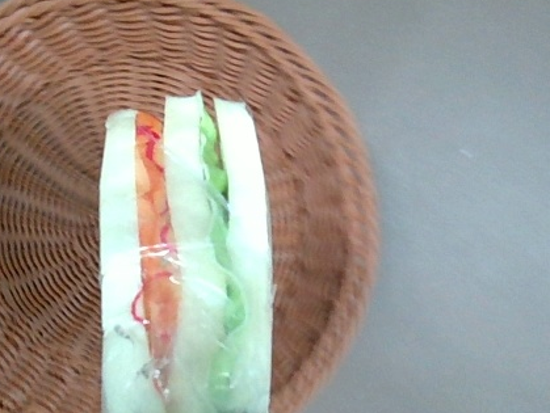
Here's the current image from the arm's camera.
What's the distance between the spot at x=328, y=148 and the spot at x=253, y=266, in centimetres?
18.6
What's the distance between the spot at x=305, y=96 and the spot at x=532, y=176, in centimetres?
17.2
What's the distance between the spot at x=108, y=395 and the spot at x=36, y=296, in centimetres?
26.1
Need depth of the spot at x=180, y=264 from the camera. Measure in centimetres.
11.0
